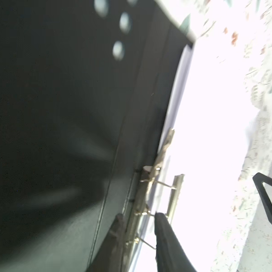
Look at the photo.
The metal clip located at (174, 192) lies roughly four centimetres from the fingertips.
